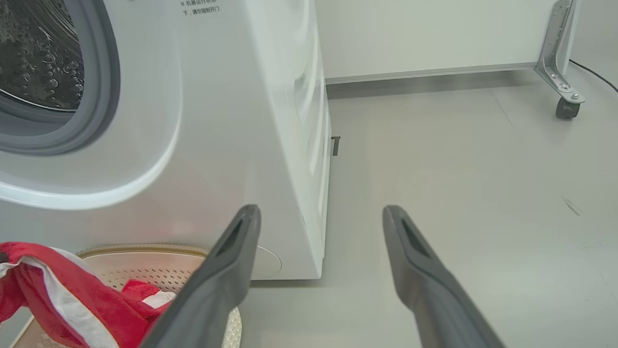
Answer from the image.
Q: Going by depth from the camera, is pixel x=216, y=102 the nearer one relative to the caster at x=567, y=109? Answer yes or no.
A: Yes
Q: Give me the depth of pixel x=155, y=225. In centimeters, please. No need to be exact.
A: 40 centimeters from the camera.
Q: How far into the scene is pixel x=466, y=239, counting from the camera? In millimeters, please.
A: 519 millimeters from the camera.
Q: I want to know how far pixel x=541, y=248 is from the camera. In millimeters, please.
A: 481 millimeters from the camera.
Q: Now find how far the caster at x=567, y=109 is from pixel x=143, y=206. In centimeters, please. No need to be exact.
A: Roughly 88 centimeters.
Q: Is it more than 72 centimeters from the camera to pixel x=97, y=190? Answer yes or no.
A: No
